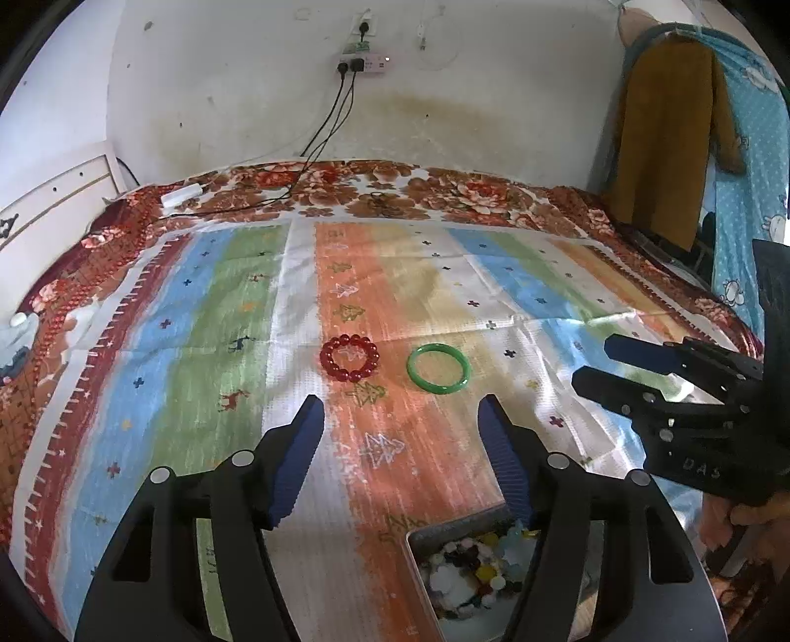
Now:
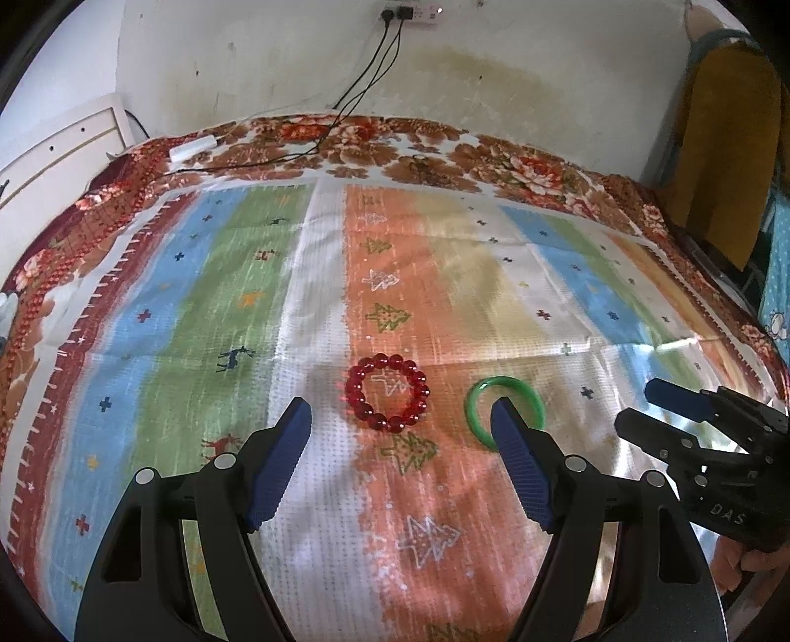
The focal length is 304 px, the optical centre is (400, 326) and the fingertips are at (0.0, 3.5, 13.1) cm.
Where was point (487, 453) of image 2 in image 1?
[424, 393]
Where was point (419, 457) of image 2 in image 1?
[373, 396]
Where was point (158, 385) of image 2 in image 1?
[182, 366]
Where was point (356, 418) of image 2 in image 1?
[328, 375]
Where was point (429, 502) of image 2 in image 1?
[381, 424]
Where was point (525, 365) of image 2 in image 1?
[454, 337]
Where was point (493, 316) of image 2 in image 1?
[429, 307]
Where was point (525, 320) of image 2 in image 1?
[456, 308]
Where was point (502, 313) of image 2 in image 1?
[436, 304]
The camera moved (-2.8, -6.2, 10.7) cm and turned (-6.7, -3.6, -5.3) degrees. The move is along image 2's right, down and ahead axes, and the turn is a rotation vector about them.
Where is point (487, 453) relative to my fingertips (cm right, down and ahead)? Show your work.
In image 1: (424, 393)
Lens distortion: too large to triangulate
Depth by eye ≈ 21.7 cm
Right of the camera ≈ 6.8 cm
Down from the camera ≈ 9.9 cm
From the fingertips = (right, down, depth) − fingertips = (6.8, 9.9, 21.7) − (0.0, 3.5, 13.1) = (6.8, 6.4, 8.6) cm
Is that point where the fingertips would close? no
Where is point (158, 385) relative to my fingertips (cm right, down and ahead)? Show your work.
In image 1: (182, 366)
Lens distortion: too large to triangulate
Depth by eye ≈ 19.8 cm
Right of the camera ≈ -21.0 cm
Down from the camera ≈ 5.1 cm
From the fingertips = (right, down, depth) − fingertips = (-21.0, 5.1, 19.8) − (0.0, 3.5, 13.1) = (-21.0, 1.6, 6.7) cm
Is that point where the fingertips would close? no
